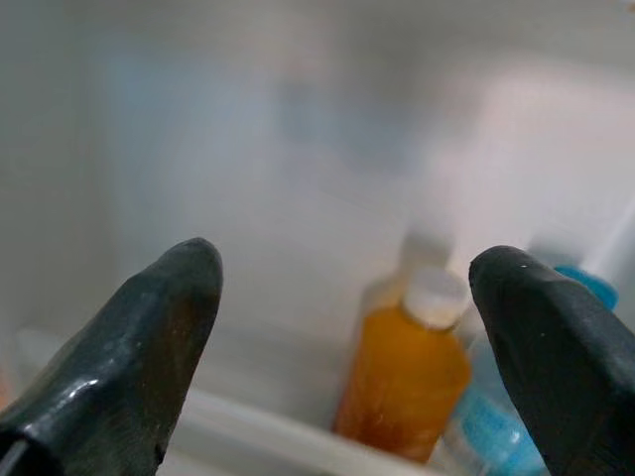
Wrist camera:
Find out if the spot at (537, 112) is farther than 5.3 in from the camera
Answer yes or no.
yes
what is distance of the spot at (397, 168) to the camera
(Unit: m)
approximately 0.23 m
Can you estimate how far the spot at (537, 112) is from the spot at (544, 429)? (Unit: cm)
approximately 17 cm
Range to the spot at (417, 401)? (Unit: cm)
approximately 20 cm
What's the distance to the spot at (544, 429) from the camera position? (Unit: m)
approximately 0.07 m
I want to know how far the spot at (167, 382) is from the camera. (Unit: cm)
approximately 7 cm
